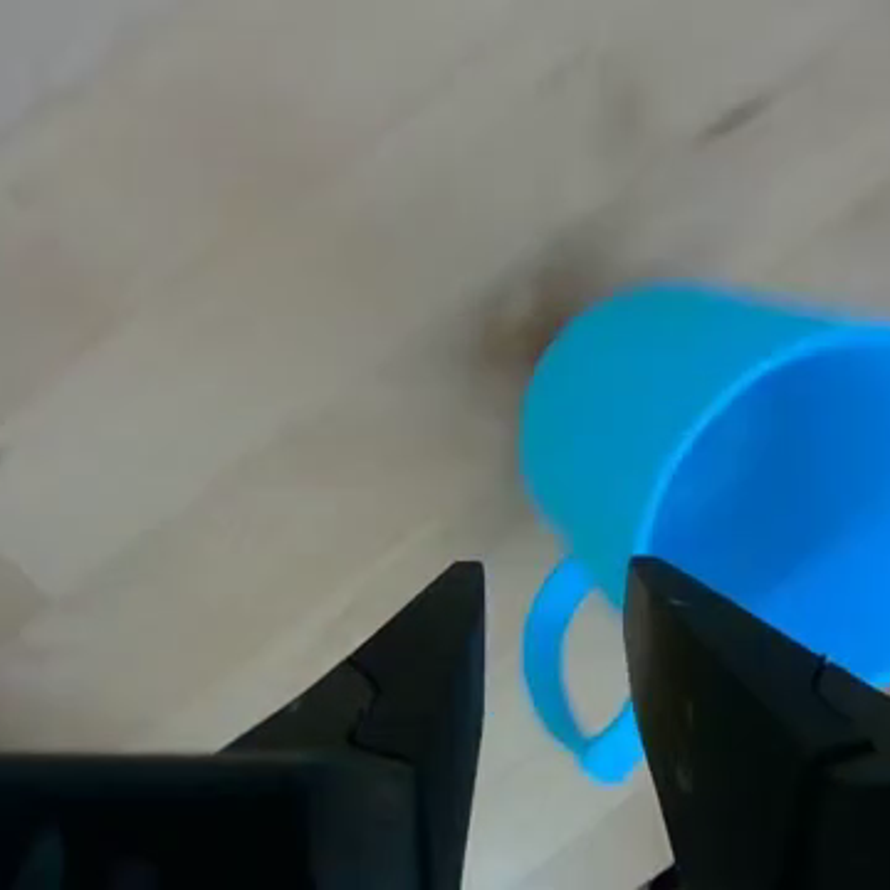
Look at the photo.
Give the lateral move that would center the gripper on the mug near (779, 483). Report lengths in centimetres.
Right: 7.9 cm
Along the approach direction, how far is the mug near (779, 483) past the fingertips in centimetres?
~11.3 cm
